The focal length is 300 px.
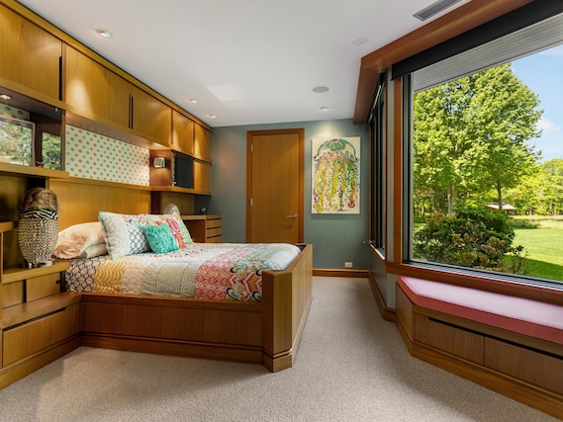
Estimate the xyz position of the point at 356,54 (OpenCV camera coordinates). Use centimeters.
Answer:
(70, -146, 281)

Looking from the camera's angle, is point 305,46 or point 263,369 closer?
point 263,369

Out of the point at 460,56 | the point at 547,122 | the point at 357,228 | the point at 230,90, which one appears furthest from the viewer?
the point at 357,228

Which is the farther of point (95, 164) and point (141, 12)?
point (95, 164)

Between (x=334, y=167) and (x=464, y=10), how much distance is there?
2.85 meters

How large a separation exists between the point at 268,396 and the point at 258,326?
0.45m

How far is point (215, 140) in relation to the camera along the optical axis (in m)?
5.26

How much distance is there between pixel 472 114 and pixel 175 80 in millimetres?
2969

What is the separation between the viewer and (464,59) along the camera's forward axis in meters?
2.45

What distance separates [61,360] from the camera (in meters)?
2.06

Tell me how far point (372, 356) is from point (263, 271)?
3.34ft

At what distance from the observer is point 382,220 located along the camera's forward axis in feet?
11.8

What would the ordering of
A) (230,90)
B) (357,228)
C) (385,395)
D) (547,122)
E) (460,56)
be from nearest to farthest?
(385,395)
(547,122)
(460,56)
(230,90)
(357,228)

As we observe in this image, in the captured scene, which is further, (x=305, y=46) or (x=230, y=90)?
(x=230, y=90)

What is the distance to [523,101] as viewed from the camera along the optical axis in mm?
2209

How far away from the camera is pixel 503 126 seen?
234 cm

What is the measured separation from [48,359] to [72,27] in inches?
97.2

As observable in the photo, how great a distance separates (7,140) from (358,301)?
3490mm

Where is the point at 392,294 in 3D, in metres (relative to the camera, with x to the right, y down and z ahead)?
(1.06, 0.80, 2.89)

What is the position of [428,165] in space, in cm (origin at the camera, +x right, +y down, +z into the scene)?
(139, -43, 285)

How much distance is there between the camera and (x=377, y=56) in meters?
2.71

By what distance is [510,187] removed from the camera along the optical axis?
232 cm

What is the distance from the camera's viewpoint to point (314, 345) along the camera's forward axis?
233 centimetres
